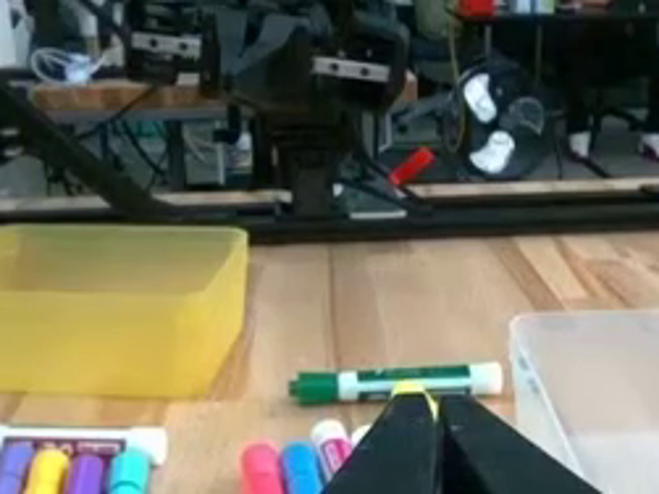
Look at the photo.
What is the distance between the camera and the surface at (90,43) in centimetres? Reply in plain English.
It's 186.1 centimetres away.

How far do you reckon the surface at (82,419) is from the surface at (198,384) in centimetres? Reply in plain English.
I'd say 6.6 centimetres.

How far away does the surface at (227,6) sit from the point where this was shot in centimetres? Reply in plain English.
Estimated at 55.8 centimetres.

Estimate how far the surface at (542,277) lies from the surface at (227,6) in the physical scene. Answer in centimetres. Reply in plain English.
That's roughly 31.0 centimetres.

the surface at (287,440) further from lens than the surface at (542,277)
No

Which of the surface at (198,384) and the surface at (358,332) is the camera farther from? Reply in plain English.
That's the surface at (358,332).

